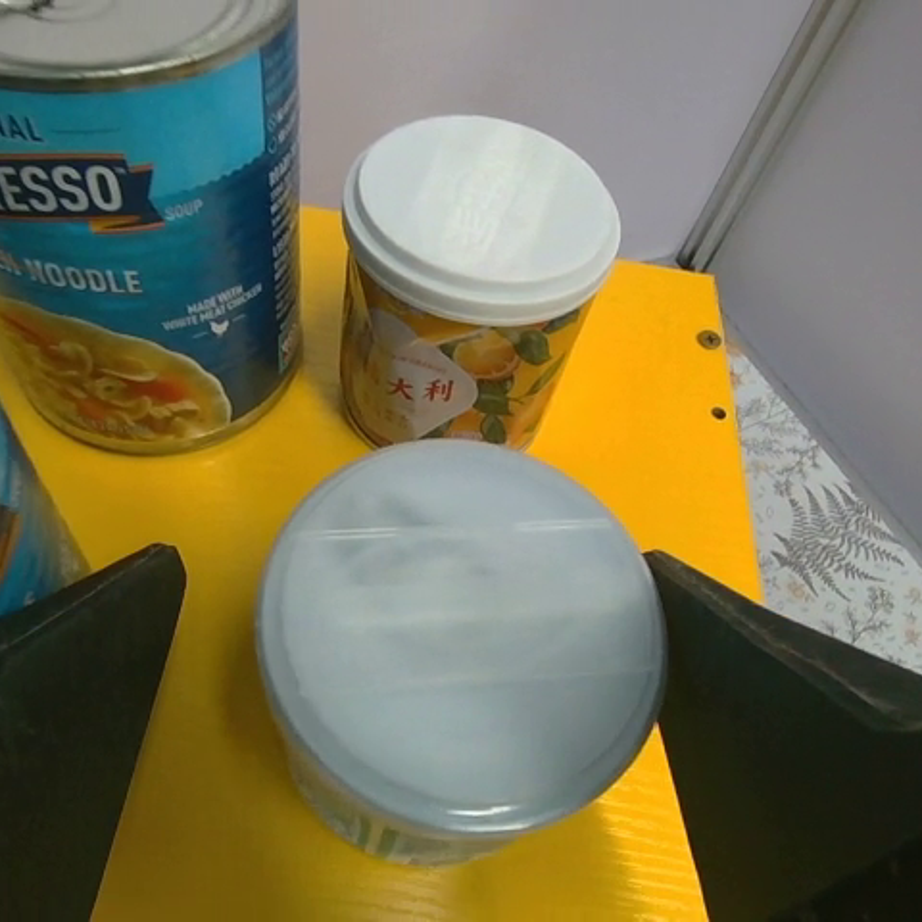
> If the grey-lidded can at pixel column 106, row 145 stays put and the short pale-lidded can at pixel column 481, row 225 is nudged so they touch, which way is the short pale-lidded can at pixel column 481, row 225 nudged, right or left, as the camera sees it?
left
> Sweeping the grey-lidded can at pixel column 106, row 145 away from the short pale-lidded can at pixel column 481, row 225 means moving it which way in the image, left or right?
left
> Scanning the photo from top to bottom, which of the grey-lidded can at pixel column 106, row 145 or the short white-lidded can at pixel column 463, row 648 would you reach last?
the short white-lidded can
